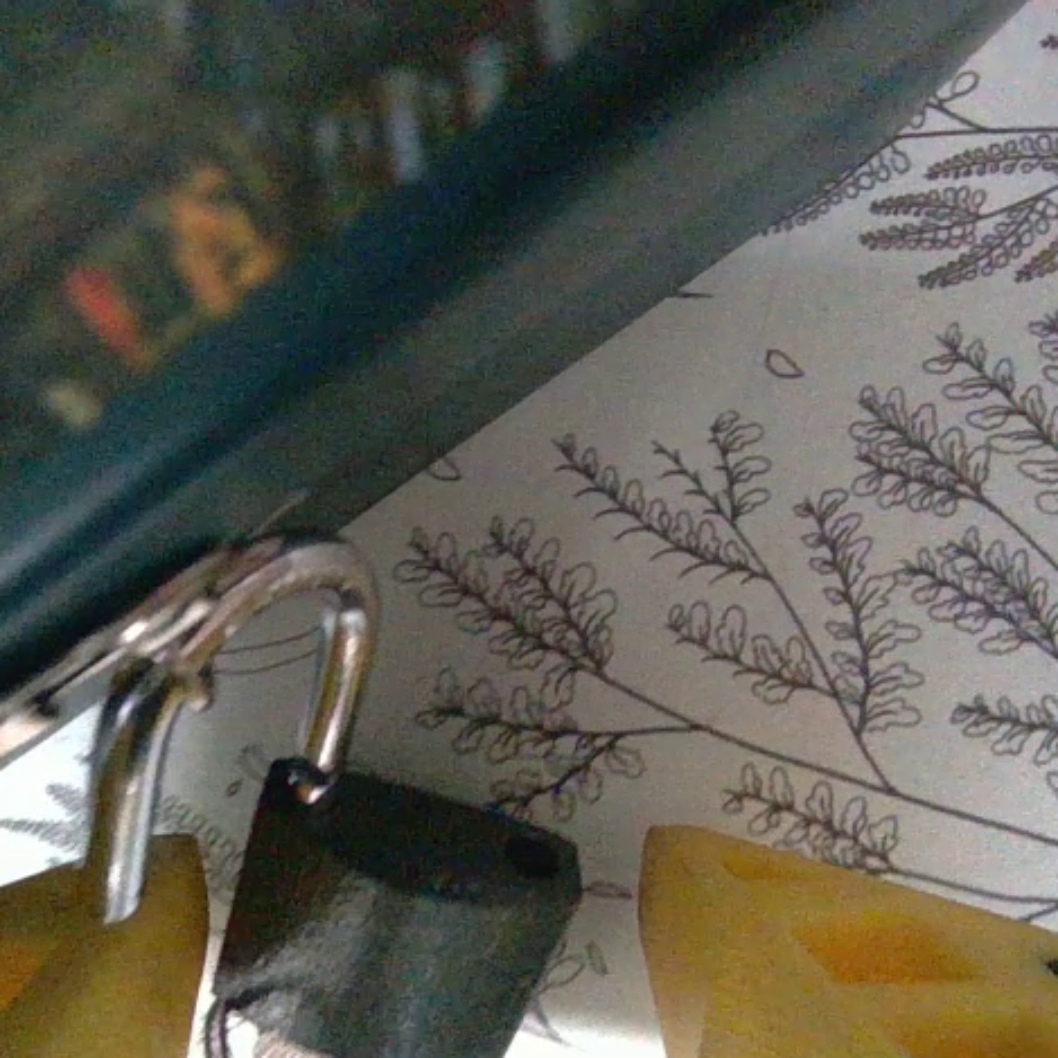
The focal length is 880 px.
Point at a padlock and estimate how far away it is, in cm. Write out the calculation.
Position in the image: (389, 944)
Opposite edges: (238, 888), (543, 971)
Size in the image = sqrt((543 - 238)^2 + (971 - 888)^2) = 316 px
Real size ≈ 3.1 cm
Depth = focal length * real size / size in the image = 880 * 3.1 / 316 = 8.6 cm
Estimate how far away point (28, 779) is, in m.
0.106
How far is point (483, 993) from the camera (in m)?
0.084
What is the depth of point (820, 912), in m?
0.071
